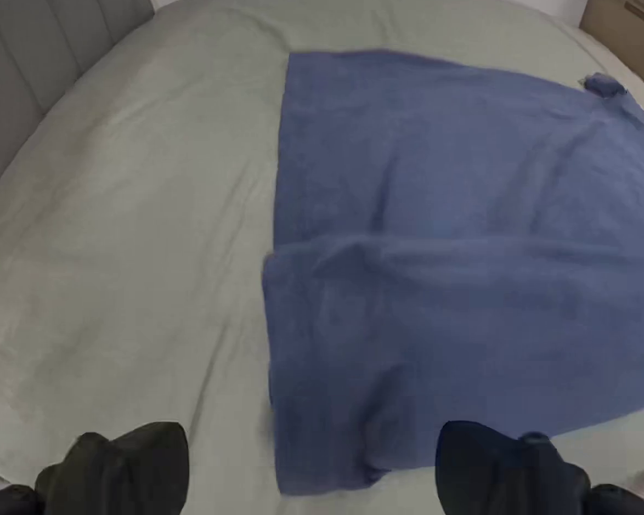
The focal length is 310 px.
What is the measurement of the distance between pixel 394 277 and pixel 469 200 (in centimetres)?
8.4

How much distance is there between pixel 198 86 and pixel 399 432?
363mm

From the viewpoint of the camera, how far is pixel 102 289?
0.176 metres

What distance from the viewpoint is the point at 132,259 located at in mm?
187

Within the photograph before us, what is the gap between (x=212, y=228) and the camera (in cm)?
19.5

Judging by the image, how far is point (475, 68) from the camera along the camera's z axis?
1.007 feet

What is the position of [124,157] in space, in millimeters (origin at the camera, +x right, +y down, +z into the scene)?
(-181, -98, 243)

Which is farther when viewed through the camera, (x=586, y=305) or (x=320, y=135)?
(x=320, y=135)

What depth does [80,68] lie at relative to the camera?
42.5 cm

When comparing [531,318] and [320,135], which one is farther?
[320,135]

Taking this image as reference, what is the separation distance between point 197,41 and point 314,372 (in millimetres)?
493

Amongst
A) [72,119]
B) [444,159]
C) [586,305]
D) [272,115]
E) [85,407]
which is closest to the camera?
[85,407]

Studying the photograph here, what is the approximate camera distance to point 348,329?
0.164 m

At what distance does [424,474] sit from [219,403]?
11.4cm

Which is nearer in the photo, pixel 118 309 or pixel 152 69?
pixel 118 309

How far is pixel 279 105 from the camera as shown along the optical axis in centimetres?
25.9

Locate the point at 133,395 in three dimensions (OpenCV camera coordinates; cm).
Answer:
(-10.7, 7.6, 14.3)

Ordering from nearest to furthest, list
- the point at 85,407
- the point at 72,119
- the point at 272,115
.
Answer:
the point at 85,407, the point at 272,115, the point at 72,119

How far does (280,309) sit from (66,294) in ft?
0.531

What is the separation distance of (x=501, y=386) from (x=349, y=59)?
1.110 ft

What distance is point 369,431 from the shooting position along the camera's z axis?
13.7cm

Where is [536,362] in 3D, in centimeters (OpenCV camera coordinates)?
(13.3, 6.1, 15.5)

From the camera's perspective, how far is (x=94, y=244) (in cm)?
19.5
